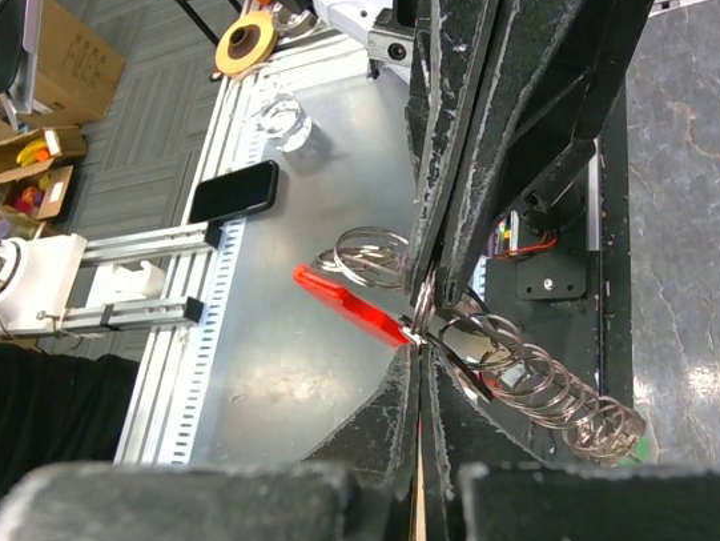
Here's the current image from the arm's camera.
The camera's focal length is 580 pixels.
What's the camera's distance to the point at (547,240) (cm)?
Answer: About 56.0 cm
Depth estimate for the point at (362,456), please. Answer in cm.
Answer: About 8.0 cm
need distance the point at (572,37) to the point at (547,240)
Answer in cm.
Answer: About 43.5 cm
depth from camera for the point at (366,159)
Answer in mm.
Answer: About 748 mm
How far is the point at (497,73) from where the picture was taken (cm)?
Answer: About 11.9 cm
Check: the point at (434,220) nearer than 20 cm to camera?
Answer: Yep
